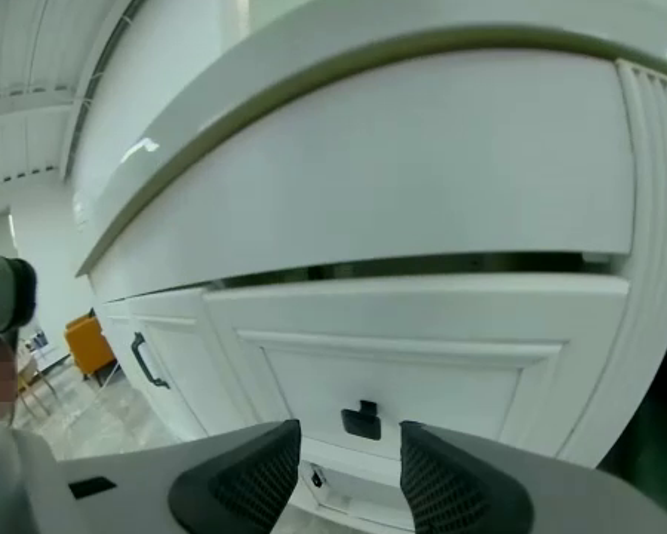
I need to know which of the white sink located at column 365, row 120 and pixel column 217, row 149 is farther from the camera.
Answer:
pixel column 217, row 149
what depth is pixel column 180, row 432 at
(Unit: centimetres) No need to be exact. Number only.
Answer:
48
Which is the more distant of pixel column 237, row 371 and pixel column 270, row 217?
Answer:
pixel column 237, row 371
